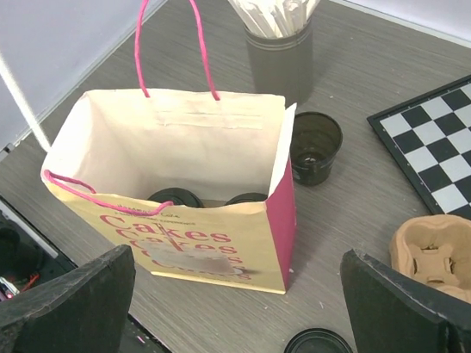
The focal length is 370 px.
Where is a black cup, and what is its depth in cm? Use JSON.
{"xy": [316, 133], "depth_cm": 55.7}
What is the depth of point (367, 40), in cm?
69.5
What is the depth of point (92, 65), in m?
0.824
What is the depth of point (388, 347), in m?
0.101
